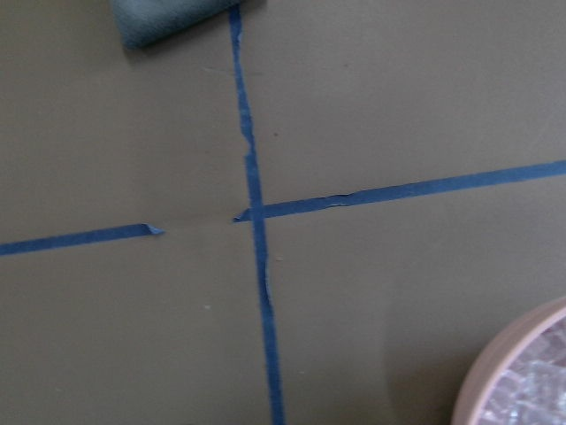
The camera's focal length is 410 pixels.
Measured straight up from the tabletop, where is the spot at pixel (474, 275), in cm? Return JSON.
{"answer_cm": 0}
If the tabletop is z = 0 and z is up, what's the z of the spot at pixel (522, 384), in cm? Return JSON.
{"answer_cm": 5}
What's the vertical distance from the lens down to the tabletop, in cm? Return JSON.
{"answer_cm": 30}
